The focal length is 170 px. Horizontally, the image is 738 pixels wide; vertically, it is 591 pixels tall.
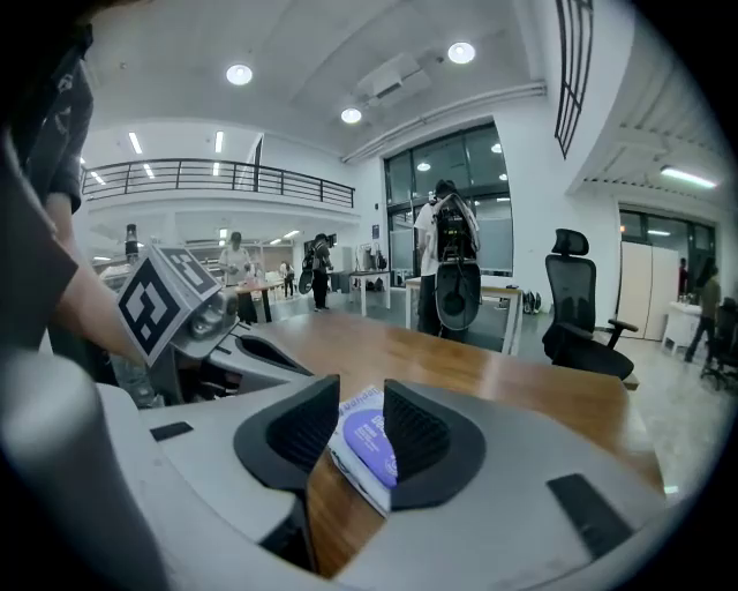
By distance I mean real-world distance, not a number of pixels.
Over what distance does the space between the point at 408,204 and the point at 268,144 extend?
4.010m

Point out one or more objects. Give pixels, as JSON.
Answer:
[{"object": "pack", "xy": [366, 444]}]

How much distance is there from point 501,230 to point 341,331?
408.9 cm

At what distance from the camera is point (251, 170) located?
3228 millimetres

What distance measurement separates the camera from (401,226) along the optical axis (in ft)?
15.196

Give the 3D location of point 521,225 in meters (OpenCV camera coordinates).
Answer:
(3.015, -1.334, 2.569)

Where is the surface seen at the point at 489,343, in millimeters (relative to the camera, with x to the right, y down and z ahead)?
(1467, 576, 1773)

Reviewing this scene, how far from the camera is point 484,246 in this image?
3.337m

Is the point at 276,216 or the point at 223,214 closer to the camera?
the point at 223,214

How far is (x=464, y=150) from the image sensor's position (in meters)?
3.017

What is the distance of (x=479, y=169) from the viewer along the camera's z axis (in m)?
2.938

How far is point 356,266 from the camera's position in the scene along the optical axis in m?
5.308

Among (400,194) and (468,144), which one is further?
(400,194)

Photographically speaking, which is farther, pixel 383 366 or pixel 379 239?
pixel 379 239

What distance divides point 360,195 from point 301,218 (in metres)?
1.985

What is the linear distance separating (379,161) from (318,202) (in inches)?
85.35

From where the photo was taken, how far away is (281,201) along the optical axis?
11.707 feet

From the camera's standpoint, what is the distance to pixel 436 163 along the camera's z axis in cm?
354.6
